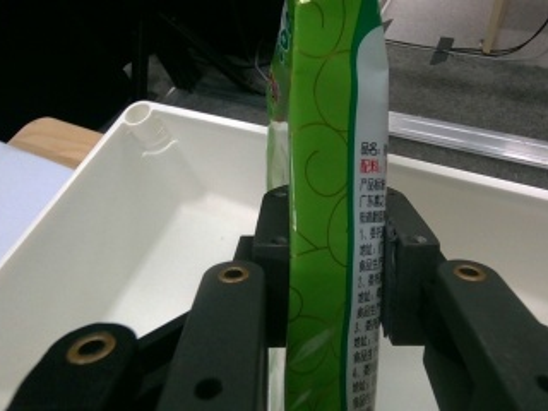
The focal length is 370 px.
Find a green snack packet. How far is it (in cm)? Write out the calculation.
Location: (329, 76)
Opposite edges: (290, 204), (384, 204)
Size in pixels = 384 - 290 = 94 px
Real size: about 2.0 cm
Depth = focal length * real size / size in pixels = 370 * 2.0 / 94 = 7.9 cm
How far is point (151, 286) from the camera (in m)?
0.247
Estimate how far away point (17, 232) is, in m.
0.301
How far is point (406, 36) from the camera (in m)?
1.443
